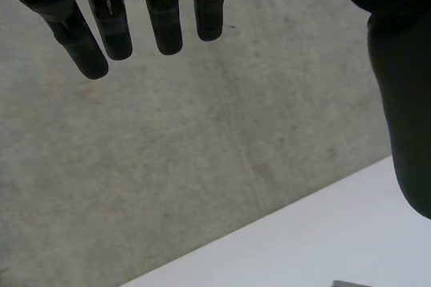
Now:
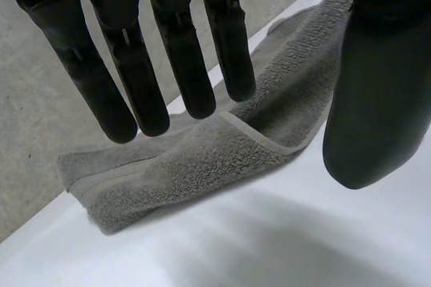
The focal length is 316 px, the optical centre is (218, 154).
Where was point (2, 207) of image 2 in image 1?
[129, 255]
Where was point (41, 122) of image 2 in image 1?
[186, 188]
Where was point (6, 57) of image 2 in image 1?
[179, 126]
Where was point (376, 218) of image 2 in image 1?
out of view
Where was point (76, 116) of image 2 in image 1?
[216, 190]
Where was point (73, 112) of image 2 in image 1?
[215, 186]
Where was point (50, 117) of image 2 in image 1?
[195, 185]
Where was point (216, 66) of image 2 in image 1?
[358, 171]
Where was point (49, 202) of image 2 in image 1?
[167, 262]
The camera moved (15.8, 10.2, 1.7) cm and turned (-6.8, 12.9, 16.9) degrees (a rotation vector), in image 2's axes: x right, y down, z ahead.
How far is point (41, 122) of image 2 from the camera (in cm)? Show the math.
In image 1: (186, 188)
Lens distortion: small
With the camera's turn undone = (186, 188) rotated by (6.8, -12.9, -16.9) degrees = (119, 170)
Disparity in x = 119 - 41 = 78 px
Pixels from centre = 119 - 218 = -99 px
Depth = (focal length * move right - pixels from centre * move ahead) / disparity = (316 * 15.8 - (-99) * 1.7) / 78 = (4992.8 - (-168.3)) / 78 = 5161.1 / 78 = 66.2 cm
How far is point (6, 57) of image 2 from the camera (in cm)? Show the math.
In image 1: (179, 126)
Lens distortion: small
With the camera's turn undone = (179, 126) rotated by (6.8, -12.9, -16.9) degrees = (90, 110)
Disparity in x = 90 - 6 = 84 px
Pixels from centre = 90 - 218 = -128 px
Depth = (focal length * move right - pixels from centre * move ahead) / disparity = (316 * 15.8 - (-128) * 1.7) / 84 = (4992.8 - (-217.6)) / 84 = 5210.4 / 84 = 62.0 cm
